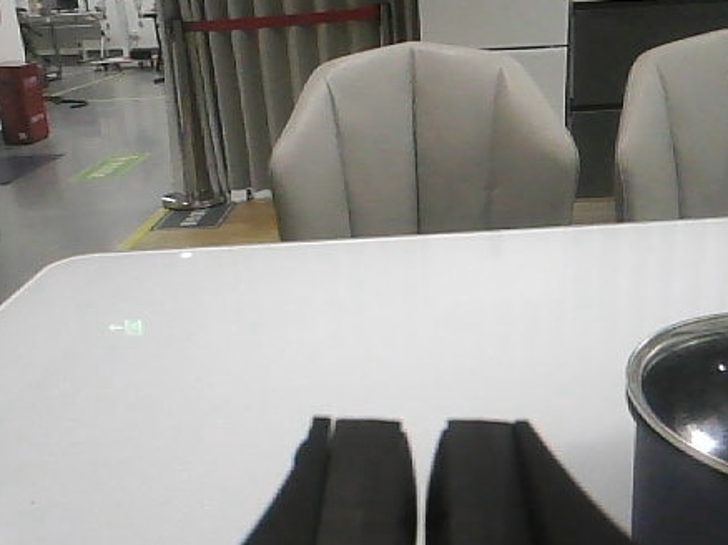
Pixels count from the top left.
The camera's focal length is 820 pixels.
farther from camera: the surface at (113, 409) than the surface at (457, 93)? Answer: No.
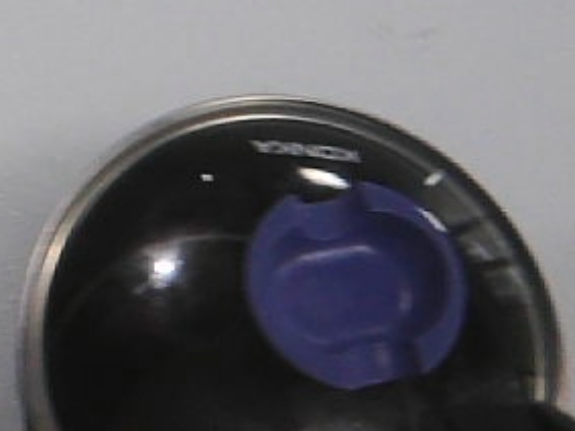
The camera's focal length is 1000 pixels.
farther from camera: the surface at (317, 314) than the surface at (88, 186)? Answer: No.
